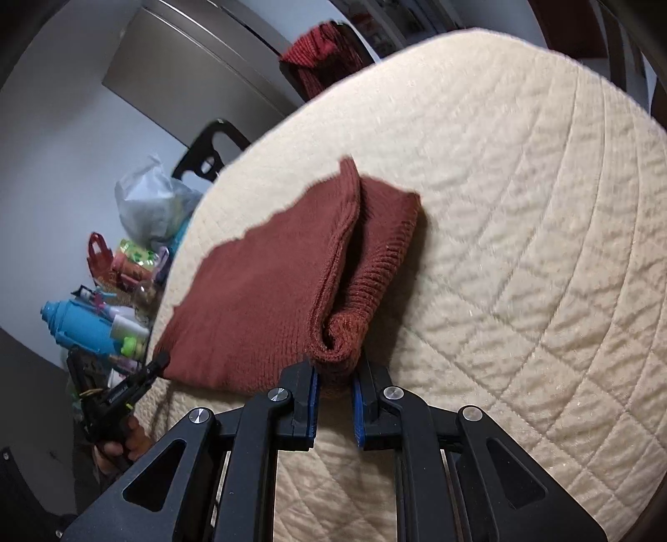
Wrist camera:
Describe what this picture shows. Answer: A gripper's two dark jaws are at a folded reddish-brown knit item on a cream quilted surface, with a cluttered pile of household items and a person's hand off to the left.
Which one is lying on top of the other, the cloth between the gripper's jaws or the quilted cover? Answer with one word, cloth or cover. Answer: Cloth
dist the spot at (172, 158) to the garment @ (267, 283), in cm? Answer: 134.9 cm.
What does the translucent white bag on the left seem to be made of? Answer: It seems to be made of thin plastic.
